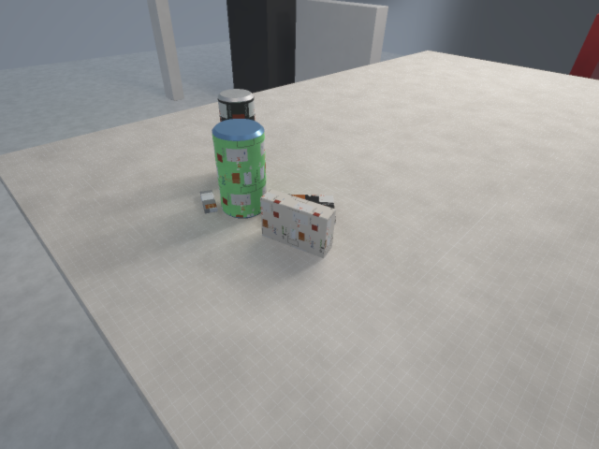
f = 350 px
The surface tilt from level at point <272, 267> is 0 degrees.
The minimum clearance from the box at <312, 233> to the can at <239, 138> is 30 millimetres.
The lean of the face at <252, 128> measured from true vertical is 88 degrees.
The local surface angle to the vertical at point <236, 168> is 0 degrees.
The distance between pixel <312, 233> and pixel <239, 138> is 143 millimetres.
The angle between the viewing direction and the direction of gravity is 53 degrees.
